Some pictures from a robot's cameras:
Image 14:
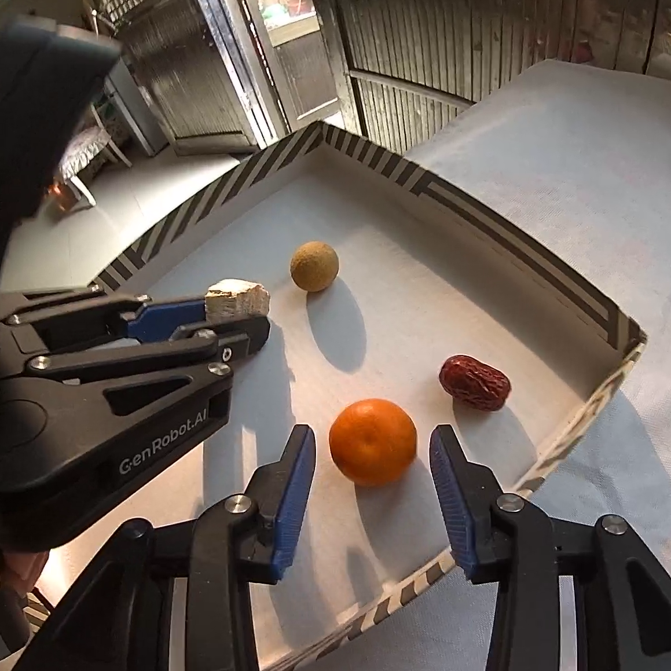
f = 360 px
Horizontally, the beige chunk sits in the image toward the left.
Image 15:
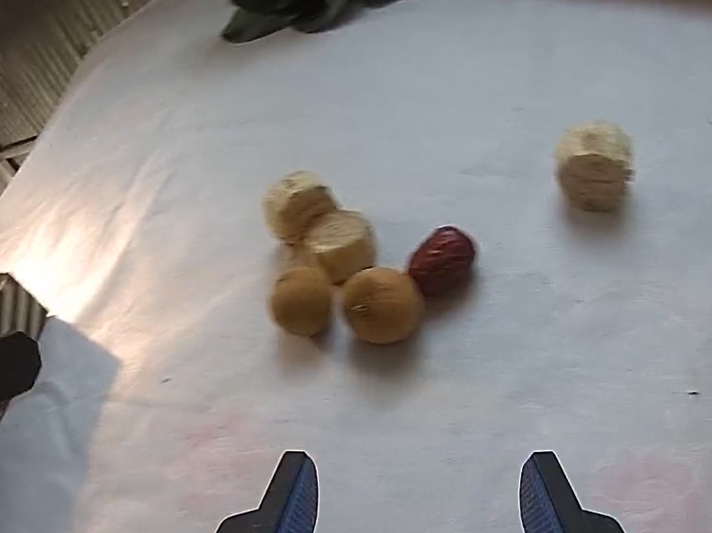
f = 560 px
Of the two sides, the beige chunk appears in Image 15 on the right.
